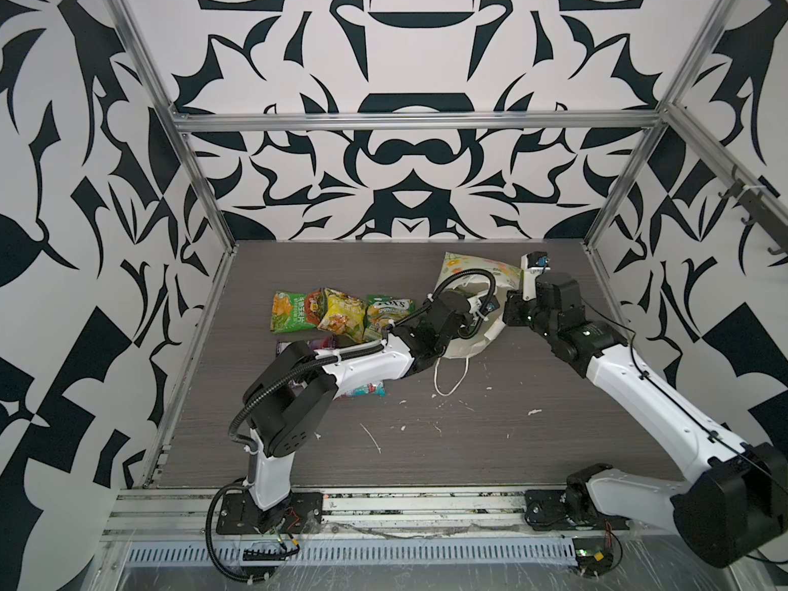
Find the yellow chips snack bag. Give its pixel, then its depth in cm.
(344, 314), 97.9 cm
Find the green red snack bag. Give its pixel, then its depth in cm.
(292, 311), 102.1 cm
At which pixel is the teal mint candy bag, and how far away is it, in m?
(379, 389), 0.902 m
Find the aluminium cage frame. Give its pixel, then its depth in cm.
(717, 159), 76.6 cm
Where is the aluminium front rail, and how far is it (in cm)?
(644, 513), 53.7 cm
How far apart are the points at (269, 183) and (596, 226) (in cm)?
101.2
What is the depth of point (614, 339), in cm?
56.5
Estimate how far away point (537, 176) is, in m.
1.11
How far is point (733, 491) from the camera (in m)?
0.39
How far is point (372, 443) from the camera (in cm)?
84.5
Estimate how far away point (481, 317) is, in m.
0.74
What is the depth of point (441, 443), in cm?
85.2
